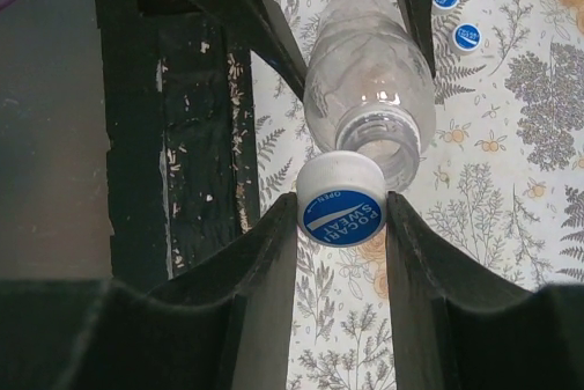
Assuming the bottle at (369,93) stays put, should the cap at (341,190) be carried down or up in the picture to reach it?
up
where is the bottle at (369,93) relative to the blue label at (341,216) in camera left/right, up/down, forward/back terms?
1.0 cm right, 4.2 cm up and 3.5 cm forward
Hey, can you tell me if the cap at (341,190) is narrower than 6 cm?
yes
